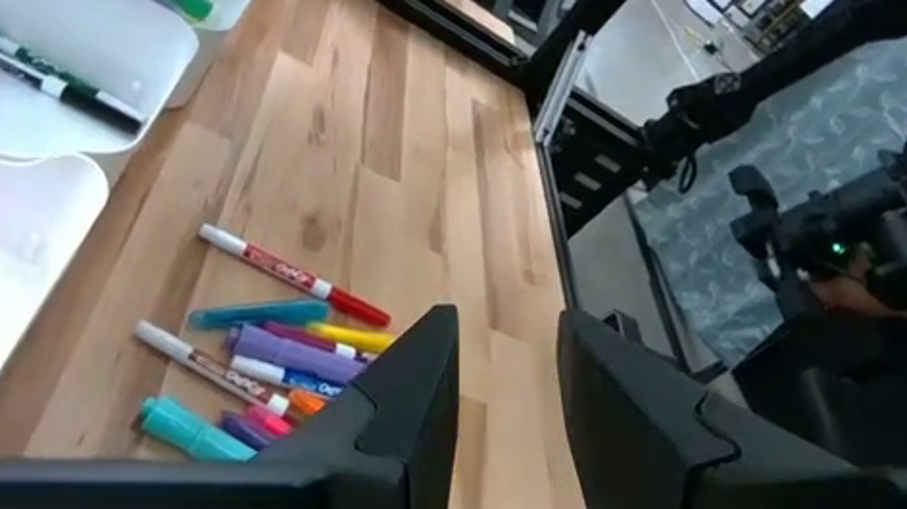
[request] If you cropped rows off the top of the photo one at a time, which of the red marker at (214, 235) or the teal marker at (175, 425) would disappear first?
[reply] the red marker
[request] If paint floods the photo upward from the bottom, does the teal marker at (175, 425) stay clear of it longer than the purple marker at (252, 342)?
[reply] no
